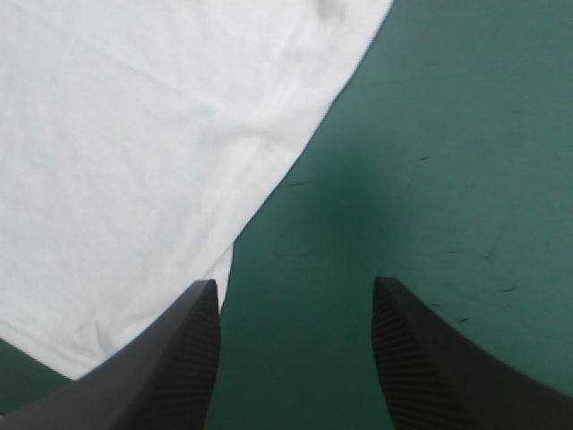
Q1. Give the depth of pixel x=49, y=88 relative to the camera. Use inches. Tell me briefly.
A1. From the viewpoint of this photo, pixel x=49, y=88 is 11.3 in away.

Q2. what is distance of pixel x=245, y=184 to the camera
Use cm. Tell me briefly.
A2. The distance from the camera to pixel x=245, y=184 is 27.1 cm.

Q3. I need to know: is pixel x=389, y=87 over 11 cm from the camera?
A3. yes

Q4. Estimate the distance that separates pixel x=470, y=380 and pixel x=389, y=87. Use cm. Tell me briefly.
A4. The 3D distance between pixel x=470, y=380 and pixel x=389, y=87 comes to 21.5 cm.

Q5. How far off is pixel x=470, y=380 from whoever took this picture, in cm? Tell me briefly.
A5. Pixel x=470, y=380 lies at roughly 7.2 cm from the camera.

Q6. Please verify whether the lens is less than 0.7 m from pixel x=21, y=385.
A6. yes

